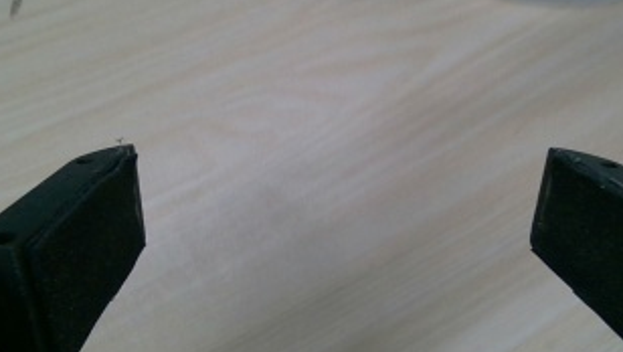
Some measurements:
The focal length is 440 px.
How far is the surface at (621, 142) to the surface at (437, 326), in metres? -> 0.122
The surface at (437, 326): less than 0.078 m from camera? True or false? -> False.
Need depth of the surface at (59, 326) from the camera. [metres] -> 0.067
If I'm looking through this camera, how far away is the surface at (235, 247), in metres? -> 0.184
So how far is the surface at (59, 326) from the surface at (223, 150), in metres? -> 0.141
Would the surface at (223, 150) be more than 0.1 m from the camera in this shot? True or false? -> True.
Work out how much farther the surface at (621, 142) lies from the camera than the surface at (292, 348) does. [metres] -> 0.033
